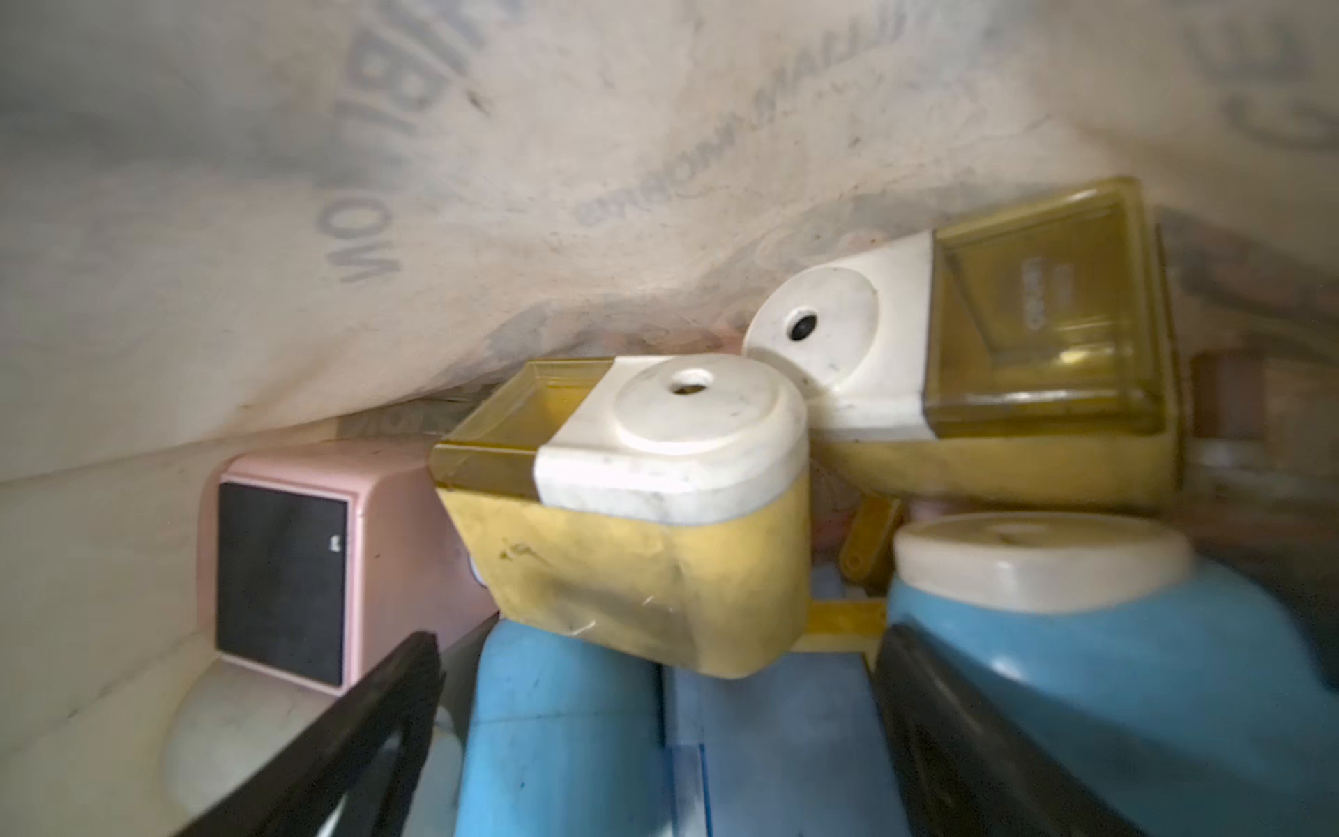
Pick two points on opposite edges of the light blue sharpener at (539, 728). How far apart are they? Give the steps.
True size ~ 5.5 cm
Edge pixels: (469, 728), (664, 728)
Size in the image = 664 - 469 = 195 px
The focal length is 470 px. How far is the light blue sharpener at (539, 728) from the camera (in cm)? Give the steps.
Depth = focal length * true size / size in the image = 470 * 5.5 / 195 = 13.3 cm
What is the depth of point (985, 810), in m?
0.063
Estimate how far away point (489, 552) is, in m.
0.118
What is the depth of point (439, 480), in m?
0.110
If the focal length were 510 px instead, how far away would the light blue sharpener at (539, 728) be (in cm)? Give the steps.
Depth = focal length * true size / size in the image = 510 * 5.5 / 195 = 14.4 cm
